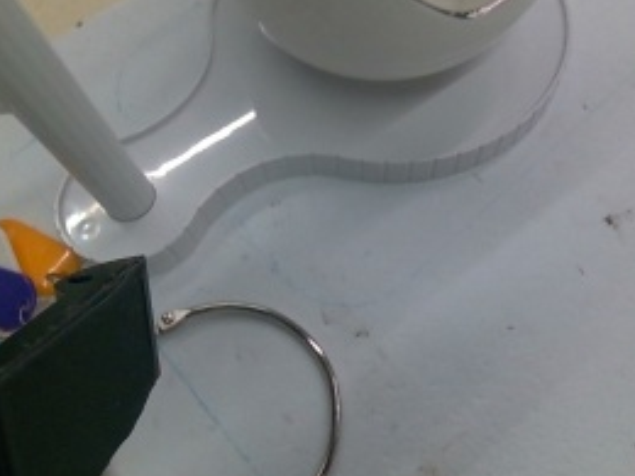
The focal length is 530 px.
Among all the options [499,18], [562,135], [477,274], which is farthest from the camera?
[562,135]

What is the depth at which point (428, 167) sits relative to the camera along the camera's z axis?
0.716 ft

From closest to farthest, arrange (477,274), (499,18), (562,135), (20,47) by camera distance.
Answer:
1. (20,47)
2. (499,18)
3. (477,274)
4. (562,135)

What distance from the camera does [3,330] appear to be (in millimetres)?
205

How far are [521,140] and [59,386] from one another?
0.699ft

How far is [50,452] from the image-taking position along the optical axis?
6.5cm

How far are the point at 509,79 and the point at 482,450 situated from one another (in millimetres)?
154

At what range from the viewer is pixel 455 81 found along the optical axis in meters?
0.229

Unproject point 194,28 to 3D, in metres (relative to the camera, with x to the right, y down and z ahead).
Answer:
(-0.057, -0.098, 0.255)

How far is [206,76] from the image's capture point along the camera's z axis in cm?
23.9

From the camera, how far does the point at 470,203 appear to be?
0.220 meters

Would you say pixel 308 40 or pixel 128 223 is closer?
pixel 308 40

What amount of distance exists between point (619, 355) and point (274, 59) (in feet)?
0.615

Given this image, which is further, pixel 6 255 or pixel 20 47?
pixel 6 255

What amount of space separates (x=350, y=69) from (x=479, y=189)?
0.074 metres

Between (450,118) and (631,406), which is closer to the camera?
(631,406)

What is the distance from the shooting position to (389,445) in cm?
18.4

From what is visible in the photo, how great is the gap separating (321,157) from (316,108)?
23 millimetres

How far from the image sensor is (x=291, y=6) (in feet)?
0.577

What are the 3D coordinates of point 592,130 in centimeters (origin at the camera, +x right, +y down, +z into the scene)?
(12.4, -4.9, 23.1)

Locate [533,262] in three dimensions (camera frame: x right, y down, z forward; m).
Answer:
(0.087, 0.010, 0.207)

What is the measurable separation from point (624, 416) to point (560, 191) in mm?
93

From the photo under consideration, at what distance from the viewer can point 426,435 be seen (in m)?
0.184
